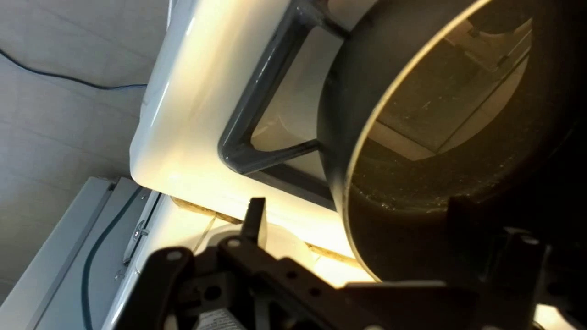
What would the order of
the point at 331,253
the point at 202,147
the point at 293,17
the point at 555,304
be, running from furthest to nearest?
1. the point at 331,253
2. the point at 202,147
3. the point at 293,17
4. the point at 555,304

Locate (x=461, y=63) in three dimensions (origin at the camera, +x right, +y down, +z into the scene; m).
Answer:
(0.112, -0.071, 0.230)

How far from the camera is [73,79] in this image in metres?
1.116

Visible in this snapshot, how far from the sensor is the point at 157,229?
296 mm

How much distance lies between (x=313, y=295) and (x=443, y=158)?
0.223m

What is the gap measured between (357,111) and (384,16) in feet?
0.153

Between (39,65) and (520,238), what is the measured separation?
1388 millimetres

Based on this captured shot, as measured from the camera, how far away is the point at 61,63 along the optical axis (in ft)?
3.625

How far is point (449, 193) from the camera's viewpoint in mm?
272

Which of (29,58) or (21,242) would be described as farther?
(21,242)

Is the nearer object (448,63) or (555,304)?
(555,304)

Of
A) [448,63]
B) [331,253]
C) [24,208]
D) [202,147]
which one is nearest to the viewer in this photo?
[448,63]

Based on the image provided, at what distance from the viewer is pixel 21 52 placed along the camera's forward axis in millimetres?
1075

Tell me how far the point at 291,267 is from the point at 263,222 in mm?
48

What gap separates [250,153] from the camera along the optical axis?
24.9cm

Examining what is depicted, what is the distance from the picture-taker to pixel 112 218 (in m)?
1.093

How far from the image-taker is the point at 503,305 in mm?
78

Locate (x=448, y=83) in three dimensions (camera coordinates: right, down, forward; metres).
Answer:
(0.107, -0.059, 0.238)

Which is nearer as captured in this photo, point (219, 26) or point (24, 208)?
point (219, 26)

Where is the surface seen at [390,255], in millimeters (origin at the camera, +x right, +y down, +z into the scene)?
(60, 56, 216)

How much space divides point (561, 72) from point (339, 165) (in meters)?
0.187

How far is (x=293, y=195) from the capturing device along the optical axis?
0.939 ft

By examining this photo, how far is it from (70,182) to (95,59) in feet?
1.672
